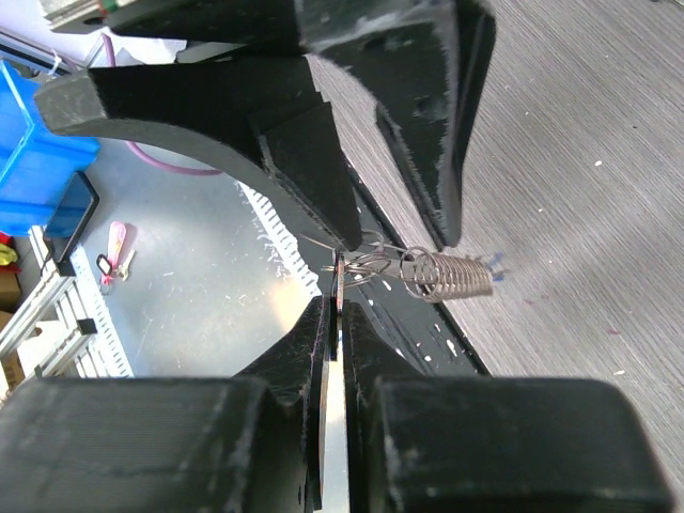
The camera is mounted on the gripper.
what is distance of point x=641, y=175 to the camera
(in meters) Roughly is fine. Digits only.
0.36

I want the depth gap: how far behind point x=656, y=270 is point x=179, y=296? (in meters) Roughly is fine. Digits only.
0.26

Along the viewing direction, how far away is point x=455, y=392? (in meters) Roughly is fine. Digits only.
0.03

So how far is point x=181, y=21 from point x=455, y=392? (in meters) Roughly is fine. Digits only.
0.08

Find the distance between point x=461, y=251 and the camera. (in meters) Roughly is fine. Digits only.
0.43

Measure point x=180, y=270 to point x=656, y=270, straight line. (in meters) Roughly is fine. Digits only.
0.56

Need the farther of point x=180, y=270 and point x=181, y=21 from the camera.
point x=180, y=270

